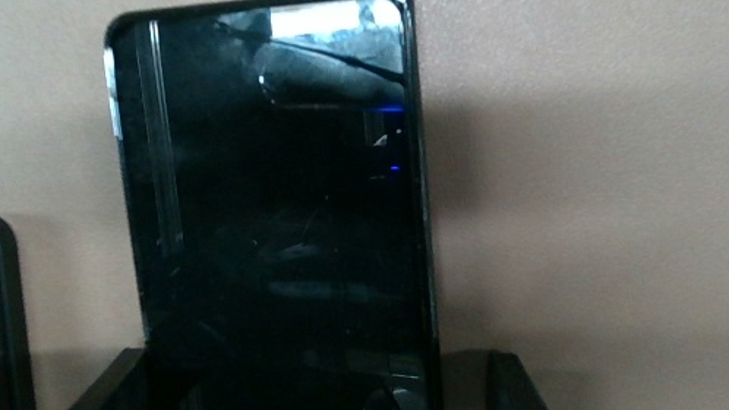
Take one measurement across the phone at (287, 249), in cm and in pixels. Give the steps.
Actual size ≈ 6.9 cm
Edge pixels: (134, 260), (428, 239)
Size in pixels = √((428 − 134)² + (260 − 239)²) = 295 px
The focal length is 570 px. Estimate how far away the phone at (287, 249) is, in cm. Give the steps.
Depth = focal length × actual size ÷ size in pixels = 570 × 6.9 ÷ 295 = 13.3 cm
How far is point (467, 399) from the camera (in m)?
0.147
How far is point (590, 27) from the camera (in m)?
0.130
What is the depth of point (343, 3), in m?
0.121
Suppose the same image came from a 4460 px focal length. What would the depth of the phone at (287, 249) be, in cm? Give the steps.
Depth = focal length × actual size ÷ size in pixels = 4460 × 6.9 ÷ 295 = 104.3 cm
